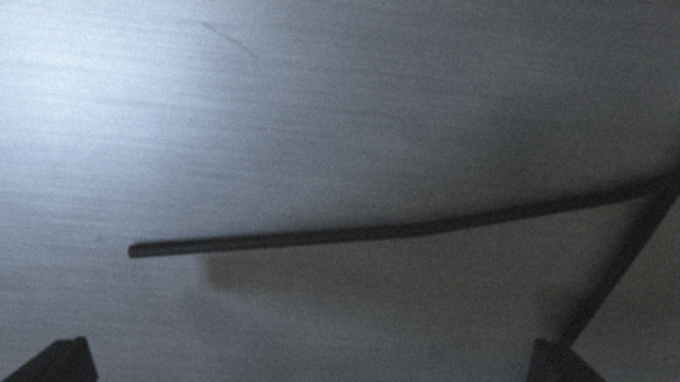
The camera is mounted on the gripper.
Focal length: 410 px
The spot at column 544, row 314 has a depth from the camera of 0.14 m.
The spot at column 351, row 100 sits 0.11 m from the camera.
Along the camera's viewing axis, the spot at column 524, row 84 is 0.11 m out.
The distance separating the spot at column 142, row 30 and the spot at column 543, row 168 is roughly 0.11 m.
